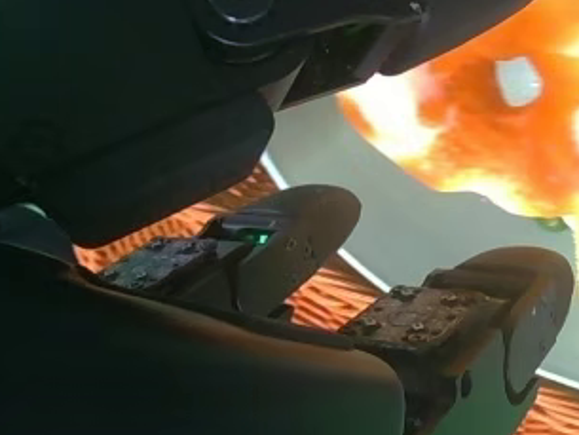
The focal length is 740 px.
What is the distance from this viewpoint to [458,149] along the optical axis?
0.611 ft

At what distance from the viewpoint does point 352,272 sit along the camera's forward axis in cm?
25.9

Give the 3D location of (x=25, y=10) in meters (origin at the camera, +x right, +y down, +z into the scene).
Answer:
(-0.024, -0.019, 0.073)

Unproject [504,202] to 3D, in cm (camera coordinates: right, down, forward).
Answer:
(5.8, -0.4, 19.4)

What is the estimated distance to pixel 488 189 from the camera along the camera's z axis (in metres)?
0.192

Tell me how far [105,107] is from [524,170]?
13.2 cm

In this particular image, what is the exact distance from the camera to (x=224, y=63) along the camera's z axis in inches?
3.13

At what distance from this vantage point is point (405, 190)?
0.240m

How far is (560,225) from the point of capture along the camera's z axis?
247 mm

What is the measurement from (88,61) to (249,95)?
16 mm

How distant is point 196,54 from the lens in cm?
7.9

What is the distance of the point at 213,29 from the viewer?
7.7cm

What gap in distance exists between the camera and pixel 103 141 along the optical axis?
74 mm

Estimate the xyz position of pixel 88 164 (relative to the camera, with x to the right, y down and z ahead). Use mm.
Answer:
(-19, -5, 74)
